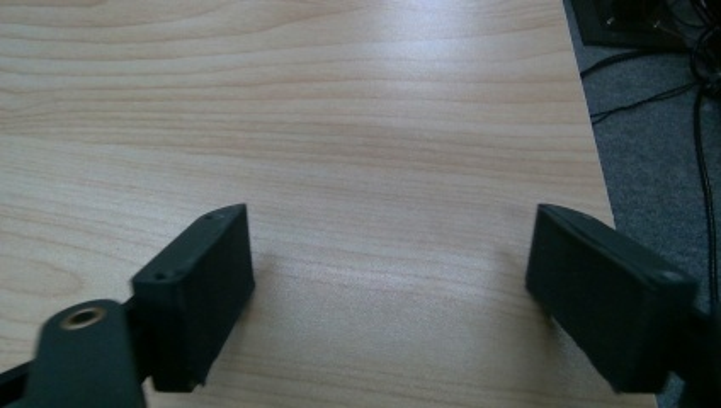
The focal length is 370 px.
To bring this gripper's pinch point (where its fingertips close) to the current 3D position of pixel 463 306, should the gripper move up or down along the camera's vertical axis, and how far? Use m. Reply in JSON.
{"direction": "down", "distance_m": 0.021}

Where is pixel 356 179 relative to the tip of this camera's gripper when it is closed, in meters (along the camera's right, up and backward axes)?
(-0.010, 0.014, -0.006)

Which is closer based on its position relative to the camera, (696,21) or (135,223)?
(135,223)

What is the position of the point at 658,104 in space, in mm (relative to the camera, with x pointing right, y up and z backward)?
(816, 270, -1000)

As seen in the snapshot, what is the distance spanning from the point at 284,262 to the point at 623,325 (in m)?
0.079

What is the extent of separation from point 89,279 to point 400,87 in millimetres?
117

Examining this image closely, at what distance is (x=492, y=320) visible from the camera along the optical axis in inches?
3.82

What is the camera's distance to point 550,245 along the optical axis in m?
0.081

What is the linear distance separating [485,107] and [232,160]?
9.0 cm

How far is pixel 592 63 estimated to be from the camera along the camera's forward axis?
3.539ft

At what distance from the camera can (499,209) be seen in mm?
113

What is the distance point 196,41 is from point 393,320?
13.5 centimetres

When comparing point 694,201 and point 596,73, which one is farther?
point 596,73

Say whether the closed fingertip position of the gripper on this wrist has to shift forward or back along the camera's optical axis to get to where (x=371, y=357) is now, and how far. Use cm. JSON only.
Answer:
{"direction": "back", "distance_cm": 2.0}

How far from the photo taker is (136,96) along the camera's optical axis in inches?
5.37

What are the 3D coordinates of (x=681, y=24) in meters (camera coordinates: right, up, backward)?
(0.985, 0.549, -1.129)

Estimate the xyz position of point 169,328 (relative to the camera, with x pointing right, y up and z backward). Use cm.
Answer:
(-3.1, -2.0, -6.0)

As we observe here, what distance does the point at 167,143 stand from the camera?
12.5 centimetres

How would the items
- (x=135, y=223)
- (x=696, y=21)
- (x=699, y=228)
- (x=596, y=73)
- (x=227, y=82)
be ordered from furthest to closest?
1. (x=696, y=21)
2. (x=596, y=73)
3. (x=699, y=228)
4. (x=227, y=82)
5. (x=135, y=223)

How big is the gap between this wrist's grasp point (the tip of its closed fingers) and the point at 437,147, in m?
0.033

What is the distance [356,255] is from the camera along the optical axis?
10.6 cm

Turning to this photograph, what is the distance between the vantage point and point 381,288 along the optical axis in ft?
0.332

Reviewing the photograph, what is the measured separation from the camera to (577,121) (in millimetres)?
129

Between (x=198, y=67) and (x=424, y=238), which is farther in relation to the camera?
(x=198, y=67)

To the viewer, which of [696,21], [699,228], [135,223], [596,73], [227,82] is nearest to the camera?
[135,223]

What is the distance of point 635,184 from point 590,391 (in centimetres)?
99.9

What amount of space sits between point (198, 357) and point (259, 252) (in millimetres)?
45
